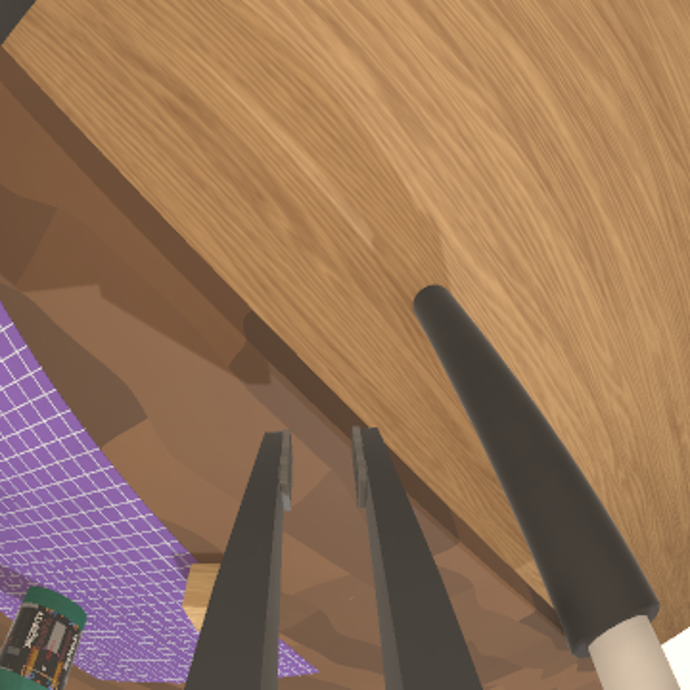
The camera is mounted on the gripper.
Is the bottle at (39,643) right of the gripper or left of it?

Left

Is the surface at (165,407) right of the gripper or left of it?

Left

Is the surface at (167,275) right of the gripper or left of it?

Left

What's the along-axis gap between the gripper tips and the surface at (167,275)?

1.1 in

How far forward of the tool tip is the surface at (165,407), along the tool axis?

1.1 in

